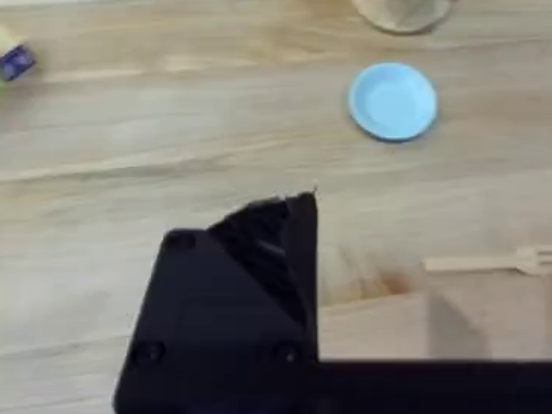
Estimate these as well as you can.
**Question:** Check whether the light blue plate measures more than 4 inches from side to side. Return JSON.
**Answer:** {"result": false}

